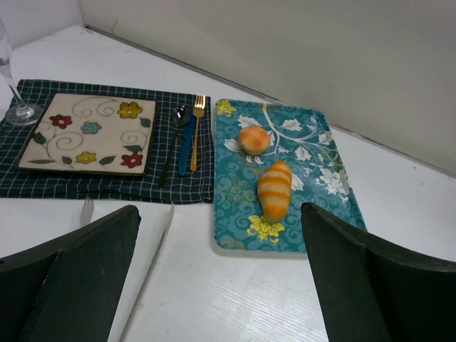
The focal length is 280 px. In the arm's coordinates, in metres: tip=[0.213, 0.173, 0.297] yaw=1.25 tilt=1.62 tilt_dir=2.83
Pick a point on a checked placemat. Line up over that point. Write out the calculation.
Checked placemat: pixel (194, 188)
Going straight down, the gripper lands at: (197, 337)
Error right in the picture ≈ -0.022 m
Error up in the picture ≈ 0.229 m
Picture right, in the arm's axes = (cos(yaw), sin(yaw)) = (cos(1.25), sin(1.25)) = (0.315, 0.949)
Picture up, in the arm's axes = (-sin(yaw), cos(yaw)) = (-0.949, 0.315)
Move = error right · picture right + error up · picture up = -0.022 · (0.315, 0.949) + 0.229 · (-0.949, 0.315) = (-0.224, 0.051) m
Target = tip + move = (0.213, 0.173) + (-0.224, 0.051) = (-0.011, 0.224) m
Length of the move = √((-0.224)² + 0.051²) = 0.230 m
Lined up to begin with (within 0.02 m)? 0.230 ≥ 0.02, so no
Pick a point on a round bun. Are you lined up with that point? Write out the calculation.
Round bun: pixel (254, 138)
Going straight down, the gripper lands at: (197, 337)
Error right in the picture ≈ 0.084 m
Error up in the picture ≈ 0.334 m
Picture right, in the arm's axes = (cos(yaw), sin(yaw)) = (cos(1.25), sin(1.25)) = (0.315, 0.949)
Picture up, in the arm's axes = (-sin(yaw), cos(yaw)) = (-0.949, 0.315)
Move = error right · picture right + error up · picture up = 0.084 · (0.315, 0.949) + 0.334 · (-0.949, 0.315) = (-0.291, 0.185) m
Target = tip + move = (0.213, 0.173) + (-0.291, 0.185) = (-0.078, 0.358) m
Length of the move = √((-0.291)² + 0.185²) = 0.345 m
Lined up (within 0.02 m)? 0.345 ≥ 0.02, so no
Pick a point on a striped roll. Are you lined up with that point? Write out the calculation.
Striped roll: pixel (274, 183)
Going straight down, the gripper lands at: (197, 337)
Error right in the picture ≈ 0.113 m
Error up in the picture ≈ 0.226 m
Picture right, in the arm's axes = (cos(yaw), sin(yaw)) = (cos(1.25), sin(1.25)) = (0.315, 0.949)
Picture up, in the arm's axes = (-sin(yaw), cos(yaw)) = (-0.949, 0.315)
Move = error right · picture right + error up · picture up = 0.113 · (0.315, 0.949) + 0.226 · (-0.949, 0.315) = (-0.179, 0.178) m
Target = tip + move = (0.213, 0.173) + (-0.179, 0.178) = (0.034, 0.351) m
Length of the move = √((-0.179)² + 0.178²) = 0.252 m
Lined up (within 0.02 m)? 0.252 ≥ 0.02, so no
